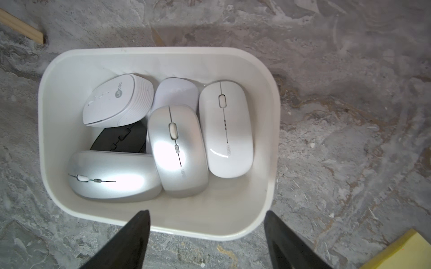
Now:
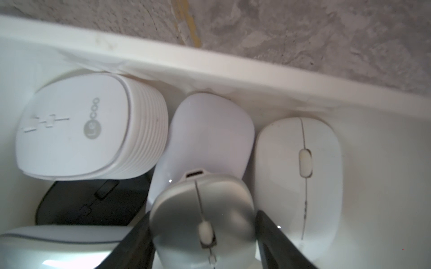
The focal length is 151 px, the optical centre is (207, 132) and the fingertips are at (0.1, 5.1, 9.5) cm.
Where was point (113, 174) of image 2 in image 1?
[127, 115]
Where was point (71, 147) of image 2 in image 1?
[111, 104]
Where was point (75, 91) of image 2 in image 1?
[112, 82]
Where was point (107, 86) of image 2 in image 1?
[125, 78]
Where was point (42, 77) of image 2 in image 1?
[96, 81]
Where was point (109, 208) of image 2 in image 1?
[126, 145]
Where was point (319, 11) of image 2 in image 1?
[223, 32]
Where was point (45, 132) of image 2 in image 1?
[98, 100]
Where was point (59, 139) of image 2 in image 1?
[105, 103]
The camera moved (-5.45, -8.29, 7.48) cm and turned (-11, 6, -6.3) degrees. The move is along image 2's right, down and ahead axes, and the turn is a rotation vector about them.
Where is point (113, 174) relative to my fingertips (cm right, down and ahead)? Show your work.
Same point in image 1: (127, 115)
Lens distortion: small
Without the rotation = (127, 115) rotated by (11, -6, 6.3) degrees = (105, 72)
Disparity in y = 72 - 174 = -102 px
Pixels from centre = 72 - 132 = -60 px
Depth = (focal length * move down - pixels from centre * move ahead) / disparity = (151 * (-8.29) - (-60) * 7.48) / (-102) = (-1251.79 - (-448.8)) / (-102) = -802.99 / (-102) = 7.9 cm
Right of the camera = (x - centre x) * depth / focal length = (113 - 207) * 7.9 / 151 = -4.9 cm
Down from the camera = (y - centre y) * depth / focal length = (174 - 132) * 7.9 / 151 = 2.2 cm
Offset = (right, down, depth) - fingertips = (-4.9, 2.2, 7.9) - (0.1, 5.1, 9.5) = (-5.0, -2.9, -1.6) cm
Between the fingers? no
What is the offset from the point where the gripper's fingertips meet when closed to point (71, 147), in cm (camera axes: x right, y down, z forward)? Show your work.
Same point in image 1: (111, 104)
Lens distortion: small
Without the rotation = (111, 104) rotated by (11, -6, 6.3) degrees = (85, 56)
Disparity in y = 56 - 147 = -91 px
Pixels from centre = 56 - 132 = -76 px
Depth = (focal length * move down - pixels from centre * move ahead) / disparity = (151 * (-8.29) - (-76) * 7.48) / (-91) = (-1251.79 - (-568.48)) / (-91) = -683.31 / (-91) = 7.5 cm
Right of the camera = (x - centre x) * depth / focal length = (71 - 207) * 7.5 / 151 = -6.8 cm
Down from the camera = (y - centre y) * depth / focal length = (147 - 132) * 7.5 / 151 = 0.7 cm
Offset = (right, down, depth) - fingertips = (-6.8, 0.7, 7.5) - (0.1, 5.1, 9.5) = (-6.9, -4.4, -2.0) cm
Between the fingers? no
